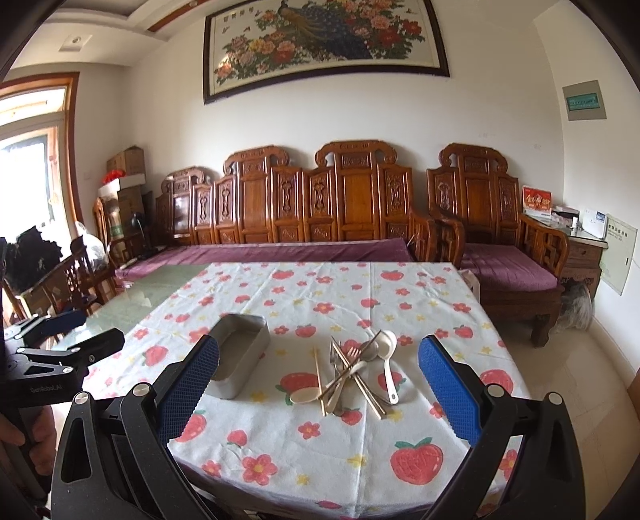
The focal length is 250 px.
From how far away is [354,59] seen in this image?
117.3 cm

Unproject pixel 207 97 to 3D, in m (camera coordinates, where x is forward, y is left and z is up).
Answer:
(1.441, 0.879, 1.359)

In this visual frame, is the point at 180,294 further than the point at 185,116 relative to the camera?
No

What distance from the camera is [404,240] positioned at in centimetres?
147.0

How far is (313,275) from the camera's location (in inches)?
33.75

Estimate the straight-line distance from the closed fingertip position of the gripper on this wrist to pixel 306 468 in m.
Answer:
0.282

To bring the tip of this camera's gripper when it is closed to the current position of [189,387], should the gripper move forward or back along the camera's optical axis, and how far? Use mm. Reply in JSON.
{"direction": "back", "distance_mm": 46}

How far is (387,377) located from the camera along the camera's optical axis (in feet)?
1.300

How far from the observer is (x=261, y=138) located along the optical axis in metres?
1.536

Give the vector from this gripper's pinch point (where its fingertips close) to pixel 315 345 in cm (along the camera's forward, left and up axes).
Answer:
(39.7, 0.7, -13.0)

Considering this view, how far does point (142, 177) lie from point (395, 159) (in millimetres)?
2115

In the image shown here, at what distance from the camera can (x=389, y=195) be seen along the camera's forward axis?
1.439 metres

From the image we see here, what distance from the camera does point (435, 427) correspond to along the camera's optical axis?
30.0 centimetres

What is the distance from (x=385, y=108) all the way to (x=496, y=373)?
1.560 metres

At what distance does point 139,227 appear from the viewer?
1631 millimetres

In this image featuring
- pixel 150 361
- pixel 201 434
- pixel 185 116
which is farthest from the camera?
pixel 185 116

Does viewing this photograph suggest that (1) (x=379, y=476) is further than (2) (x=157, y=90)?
No

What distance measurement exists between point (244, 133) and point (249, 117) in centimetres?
12.2

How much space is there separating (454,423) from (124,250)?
2.176m

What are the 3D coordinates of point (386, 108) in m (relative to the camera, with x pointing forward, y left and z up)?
(1.297, -0.437, 1.038)

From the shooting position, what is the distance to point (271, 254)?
1438 millimetres

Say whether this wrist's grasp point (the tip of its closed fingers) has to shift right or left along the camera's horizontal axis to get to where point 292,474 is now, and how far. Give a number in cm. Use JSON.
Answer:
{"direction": "left", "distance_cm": 3.8}

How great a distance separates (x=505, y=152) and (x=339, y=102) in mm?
1199

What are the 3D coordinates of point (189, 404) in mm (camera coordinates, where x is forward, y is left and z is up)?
(80, 53, -55)

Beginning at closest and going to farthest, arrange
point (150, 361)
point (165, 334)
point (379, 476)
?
point (379, 476), point (150, 361), point (165, 334)

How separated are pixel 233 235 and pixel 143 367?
137.1 cm

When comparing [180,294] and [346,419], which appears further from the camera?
[180,294]
